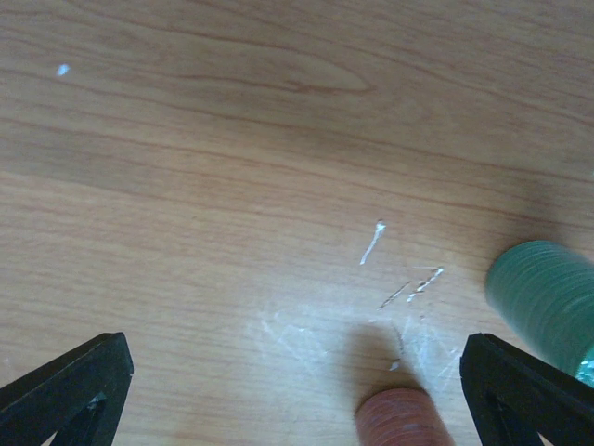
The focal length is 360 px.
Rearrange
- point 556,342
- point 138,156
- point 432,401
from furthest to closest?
point 432,401, point 138,156, point 556,342

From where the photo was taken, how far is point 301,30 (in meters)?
0.124

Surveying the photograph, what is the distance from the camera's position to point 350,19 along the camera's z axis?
12.4 centimetres

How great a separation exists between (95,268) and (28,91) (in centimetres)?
6.8

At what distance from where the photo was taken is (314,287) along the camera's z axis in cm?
15.0

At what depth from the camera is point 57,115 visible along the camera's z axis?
12.9 cm

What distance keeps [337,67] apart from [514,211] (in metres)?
0.090

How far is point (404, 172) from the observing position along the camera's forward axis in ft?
0.455

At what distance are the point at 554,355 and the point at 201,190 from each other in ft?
0.427

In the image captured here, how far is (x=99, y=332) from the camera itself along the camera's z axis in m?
0.152

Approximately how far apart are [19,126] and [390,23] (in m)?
0.136

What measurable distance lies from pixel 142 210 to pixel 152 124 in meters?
0.033

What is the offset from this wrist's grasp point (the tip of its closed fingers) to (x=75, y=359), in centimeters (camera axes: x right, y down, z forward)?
(-4.6, -0.6, -2.0)

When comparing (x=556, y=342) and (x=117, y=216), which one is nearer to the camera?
(x=556, y=342)

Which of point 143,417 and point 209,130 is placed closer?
point 209,130

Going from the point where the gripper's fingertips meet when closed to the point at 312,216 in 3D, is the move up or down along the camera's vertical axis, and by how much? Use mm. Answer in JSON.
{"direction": "up", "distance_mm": 37}

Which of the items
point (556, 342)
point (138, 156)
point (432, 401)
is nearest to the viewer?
point (556, 342)

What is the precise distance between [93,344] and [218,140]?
79 mm

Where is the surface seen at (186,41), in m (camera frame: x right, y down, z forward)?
(-0.037, -0.063, 0.124)

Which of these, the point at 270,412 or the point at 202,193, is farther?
the point at 270,412

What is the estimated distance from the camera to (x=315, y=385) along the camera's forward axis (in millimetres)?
163

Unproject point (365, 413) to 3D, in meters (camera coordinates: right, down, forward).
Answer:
(0.032, 0.084, 0.161)

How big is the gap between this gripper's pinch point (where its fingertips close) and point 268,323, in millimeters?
61

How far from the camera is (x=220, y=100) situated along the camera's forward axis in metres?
0.130

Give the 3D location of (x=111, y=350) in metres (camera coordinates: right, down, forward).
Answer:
(-0.044, 0.030, 0.086)

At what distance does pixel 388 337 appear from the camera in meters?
0.158

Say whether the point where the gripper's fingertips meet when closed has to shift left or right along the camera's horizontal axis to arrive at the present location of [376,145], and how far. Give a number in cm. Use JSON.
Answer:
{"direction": "right", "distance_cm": 3.0}
